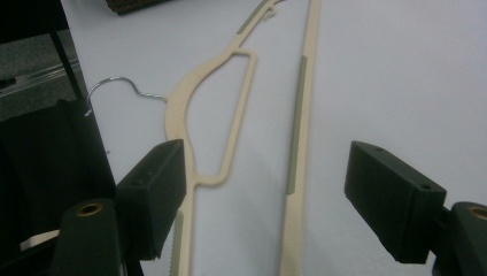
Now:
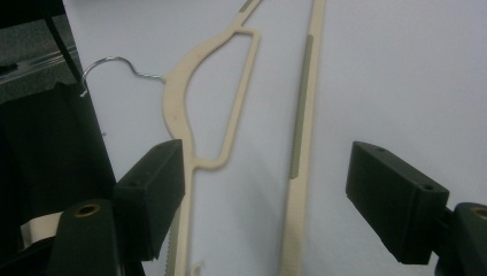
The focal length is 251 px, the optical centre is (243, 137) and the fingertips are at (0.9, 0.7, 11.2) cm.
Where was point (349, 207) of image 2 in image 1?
[344, 220]
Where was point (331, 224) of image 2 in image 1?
[327, 239]
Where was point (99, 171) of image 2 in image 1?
[101, 188]
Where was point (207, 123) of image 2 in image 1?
[207, 141]
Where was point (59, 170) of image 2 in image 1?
[60, 188]
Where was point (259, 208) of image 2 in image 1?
[257, 224]
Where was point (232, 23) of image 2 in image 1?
[230, 44]
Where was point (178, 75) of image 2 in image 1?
[179, 94]
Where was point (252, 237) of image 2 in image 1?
[251, 253]
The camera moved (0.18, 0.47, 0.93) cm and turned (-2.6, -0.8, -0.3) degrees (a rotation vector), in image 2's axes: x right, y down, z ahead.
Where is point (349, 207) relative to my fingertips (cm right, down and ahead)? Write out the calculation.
Match in image 1: (344, 220)
Lens distortion: small
Without the rotation = (344, 220) rotated by (2.6, 0.8, 0.3) degrees = (346, 209)
Disparity in x = 346 - 349 = -3 px, too small to triangulate
Estimated depth ≈ 16.6 cm
Right of the camera = (x - centre x) × depth / focal length = (349 - 243) × 16.6 / 251 = 7.0 cm
Down from the camera = (y - centre y) × depth / focal length = (207 - 137) × 16.6 / 251 = 4.6 cm
From the fingertips = (right, down, depth) - fingertips = (7.0, 4.6, 16.6) - (0.9, 0.7, 11.2) = (6.1, 3.9, 5.4) cm
Would closing now pinch that exact spot? no
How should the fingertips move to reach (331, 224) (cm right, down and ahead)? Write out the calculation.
Match in image 1: (327, 239)
Lens distortion: small
Without the rotation = (327, 239) rotated by (2.6, 0.8, 0.3) degrees = (329, 227)
Disparity in y = 227 - 224 = 3 px, too small to triangulate
Estimated depth ≈ 16.1 cm
Right of the camera = (x - centre x) × depth / focal length = (331 - 243) × 16.1 / 251 = 5.6 cm
Down from the camera = (y - centre y) × depth / focal length = (224 - 137) × 16.1 / 251 = 5.6 cm
From the fingertips = (right, down, depth) - fingertips = (5.6, 5.6, 16.1) - (0.9, 0.7, 11.2) = (4.7, 4.9, 4.9) cm
Would closing now pinch that exact spot? no
